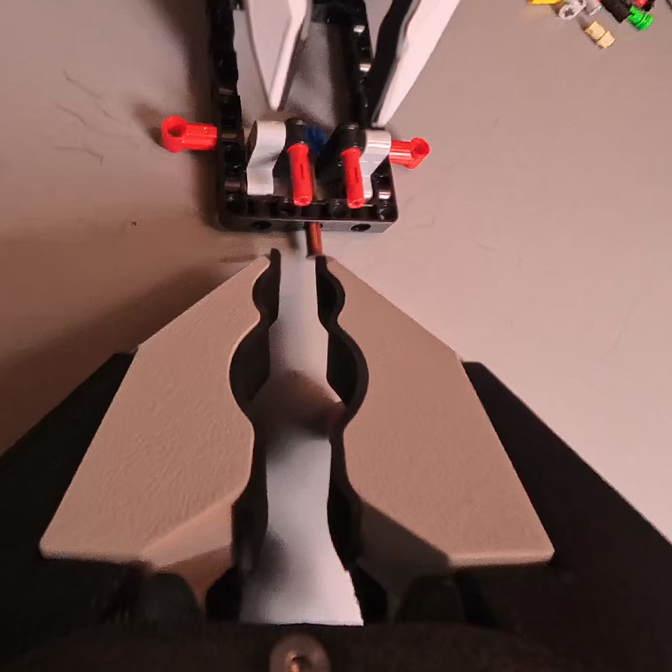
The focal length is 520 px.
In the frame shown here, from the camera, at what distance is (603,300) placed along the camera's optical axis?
0.204 m

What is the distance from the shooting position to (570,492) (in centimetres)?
7.5

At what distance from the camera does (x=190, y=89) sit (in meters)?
0.157

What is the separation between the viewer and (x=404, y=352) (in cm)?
9.8

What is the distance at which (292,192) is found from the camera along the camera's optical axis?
0.504ft

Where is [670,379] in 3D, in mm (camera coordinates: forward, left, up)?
(209, -126, -15)

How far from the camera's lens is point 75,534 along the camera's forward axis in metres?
0.065

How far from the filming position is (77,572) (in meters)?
0.061

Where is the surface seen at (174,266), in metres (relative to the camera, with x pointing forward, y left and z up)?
(0.147, 0.048, 0.021)

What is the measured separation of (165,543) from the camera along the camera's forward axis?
0.212 feet

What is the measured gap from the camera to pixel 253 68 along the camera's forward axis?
166 mm
